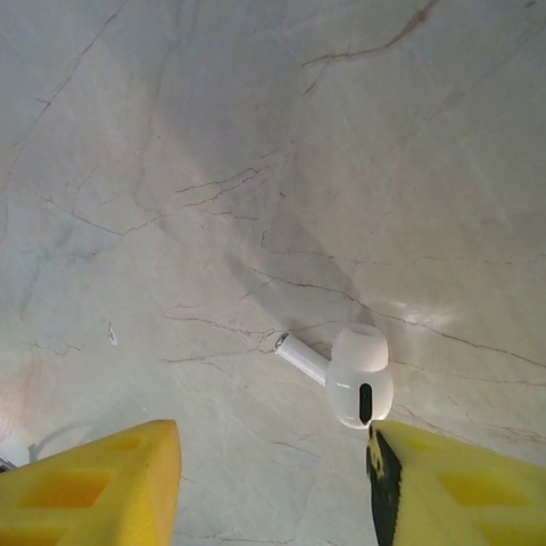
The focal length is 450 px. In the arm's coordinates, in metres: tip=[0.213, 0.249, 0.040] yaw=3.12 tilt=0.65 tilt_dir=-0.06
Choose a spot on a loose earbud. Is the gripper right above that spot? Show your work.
Loose earbud: at (353, 374)
Spot straight below the gripper: (325, 389)
Error right in the image: about 0.007 m
Error up in the image: about 0.007 m
Image right, in the arm's axes = (cos(yaw), sin(yaw)) = (cos(3.12), sin(3.12)) = (-1.000, 0.022)
Image up, in the arm's axes = (-sin(yaw), cos(yaw)) = (-0.022, -1.000)
Move = error right * image right + error up * image up = 0.007 * (-1.000, 0.022) + 0.007 * (-0.022, -1.000) = (-0.007, -0.007) m
Goal = tip + move = (0.213, 0.249) + (-0.007, -0.007) = (0.206, 0.242) m
Length of the move = sqrt((-0.007)^2 + (-0.007)^2) = 0.010 m
Lined up (within 0.02 m)? 0.010 < 0.02, so yes
